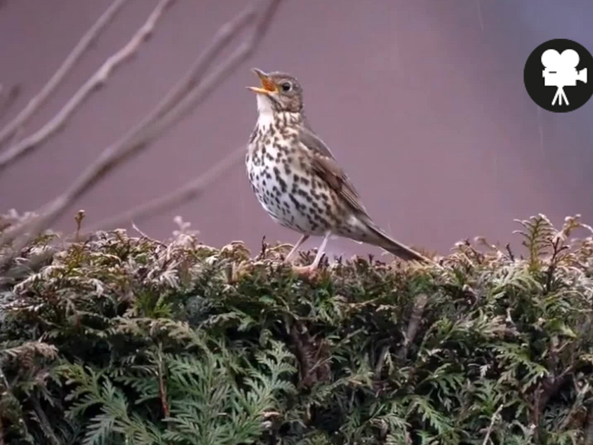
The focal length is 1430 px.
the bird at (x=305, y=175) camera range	1184 millimeters
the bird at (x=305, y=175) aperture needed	73 millimeters
